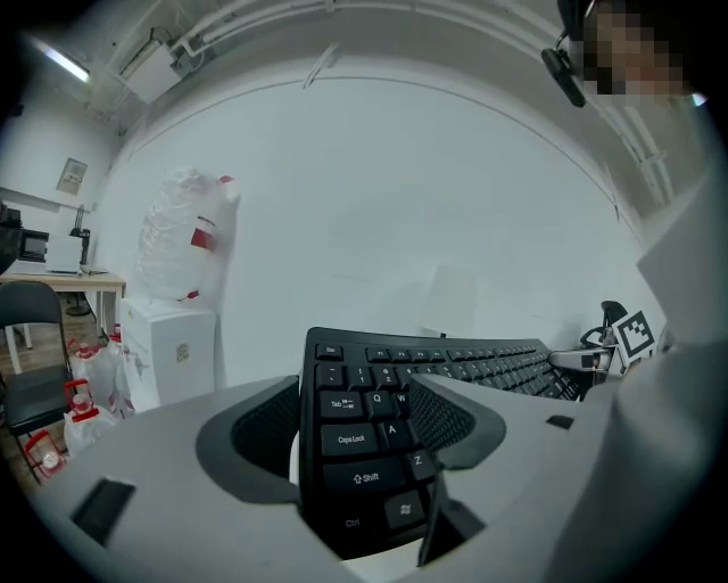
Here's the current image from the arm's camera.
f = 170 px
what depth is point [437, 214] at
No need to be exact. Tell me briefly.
About 55 cm from the camera.
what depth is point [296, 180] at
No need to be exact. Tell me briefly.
About 58 cm from the camera.
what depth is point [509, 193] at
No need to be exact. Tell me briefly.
About 54 cm from the camera.
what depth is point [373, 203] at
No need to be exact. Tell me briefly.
About 56 cm from the camera.
